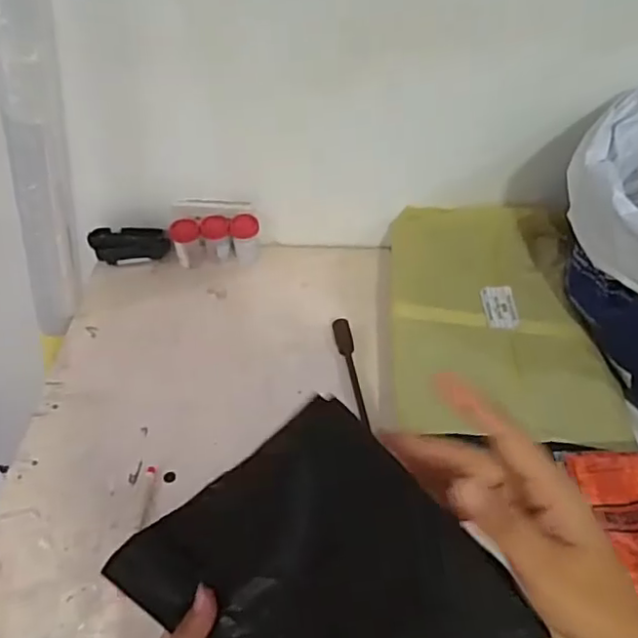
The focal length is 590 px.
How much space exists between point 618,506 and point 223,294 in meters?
0.577

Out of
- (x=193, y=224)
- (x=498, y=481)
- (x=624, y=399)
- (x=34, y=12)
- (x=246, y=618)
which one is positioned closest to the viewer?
(x=498, y=481)

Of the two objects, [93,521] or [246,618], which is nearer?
[246,618]

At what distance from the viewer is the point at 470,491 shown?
263 mm

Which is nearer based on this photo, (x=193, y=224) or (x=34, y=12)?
(x=34, y=12)

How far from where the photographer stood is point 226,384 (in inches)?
30.54

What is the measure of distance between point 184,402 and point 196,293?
195 mm

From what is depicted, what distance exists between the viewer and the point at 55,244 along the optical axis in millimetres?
768

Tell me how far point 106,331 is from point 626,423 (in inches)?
26.65

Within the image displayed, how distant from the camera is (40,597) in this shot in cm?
59.4

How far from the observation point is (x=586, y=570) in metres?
0.266

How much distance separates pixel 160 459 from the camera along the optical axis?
0.698 meters

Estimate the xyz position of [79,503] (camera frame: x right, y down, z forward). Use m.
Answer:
(-0.266, 0.205, 0.659)

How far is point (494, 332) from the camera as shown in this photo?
74.0 centimetres

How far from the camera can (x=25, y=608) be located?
58.7 centimetres

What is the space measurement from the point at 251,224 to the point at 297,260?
9.0cm

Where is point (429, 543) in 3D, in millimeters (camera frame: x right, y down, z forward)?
(57, 116, 307)

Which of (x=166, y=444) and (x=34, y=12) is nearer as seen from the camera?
(x=34, y=12)

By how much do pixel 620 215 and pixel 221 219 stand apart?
1.791ft

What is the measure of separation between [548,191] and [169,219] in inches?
22.89

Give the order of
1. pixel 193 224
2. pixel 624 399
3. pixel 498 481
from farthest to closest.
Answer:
1. pixel 193 224
2. pixel 624 399
3. pixel 498 481

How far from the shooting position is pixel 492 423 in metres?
0.287

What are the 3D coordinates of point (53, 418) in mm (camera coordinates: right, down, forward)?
(-329, 124, 735)
